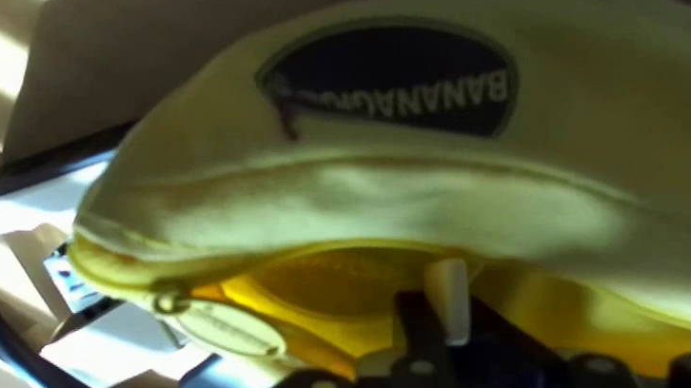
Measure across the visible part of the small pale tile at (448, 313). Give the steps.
Real size ≈ 1.8 cm
Edge pixels: (445, 259), (450, 345)
Size in the image = sqrt((450 - 445)^2 + (345 - 259)^2) = 86 px
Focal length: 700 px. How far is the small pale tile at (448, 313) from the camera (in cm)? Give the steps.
Distance = focal length * real size / size in the image = 700 * 1.8 / 86 = 14.7 cm
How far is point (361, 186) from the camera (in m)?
0.13
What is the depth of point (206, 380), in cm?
19.2
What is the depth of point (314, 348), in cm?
15.5
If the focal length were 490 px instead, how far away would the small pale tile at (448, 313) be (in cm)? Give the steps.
Distance = focal length * real size / size in the image = 490 * 1.8 / 86 = 10.3 cm
